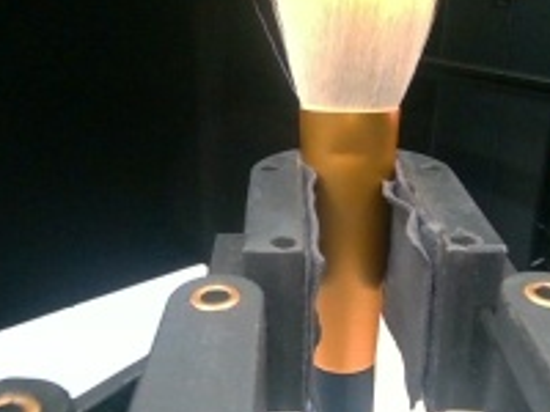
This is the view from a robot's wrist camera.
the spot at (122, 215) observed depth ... 1.162 m
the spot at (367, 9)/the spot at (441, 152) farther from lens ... the spot at (441, 152)
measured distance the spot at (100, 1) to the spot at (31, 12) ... 0.116 m
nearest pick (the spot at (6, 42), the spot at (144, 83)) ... the spot at (6, 42)
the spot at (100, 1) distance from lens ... 0.999 m
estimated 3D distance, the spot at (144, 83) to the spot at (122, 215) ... 0.258 m
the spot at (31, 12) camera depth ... 0.939 m
